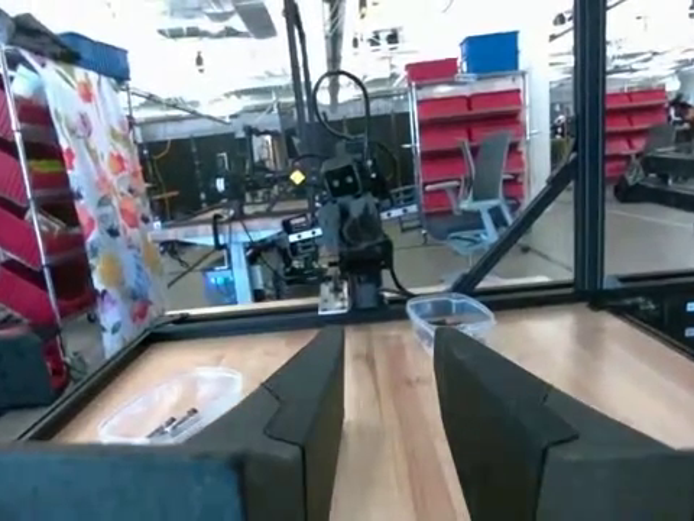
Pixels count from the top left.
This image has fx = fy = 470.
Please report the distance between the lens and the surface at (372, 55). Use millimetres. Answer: 4383 mm or so.
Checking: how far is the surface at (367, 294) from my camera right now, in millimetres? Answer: Depth: 745 mm.
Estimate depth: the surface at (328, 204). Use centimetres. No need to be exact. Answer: Its depth is about 61 cm.
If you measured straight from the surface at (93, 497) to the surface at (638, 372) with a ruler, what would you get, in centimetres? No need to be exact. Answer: I get 59 cm.
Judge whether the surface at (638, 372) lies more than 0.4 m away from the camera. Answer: Yes.
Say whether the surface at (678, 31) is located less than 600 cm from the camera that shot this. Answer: Yes.
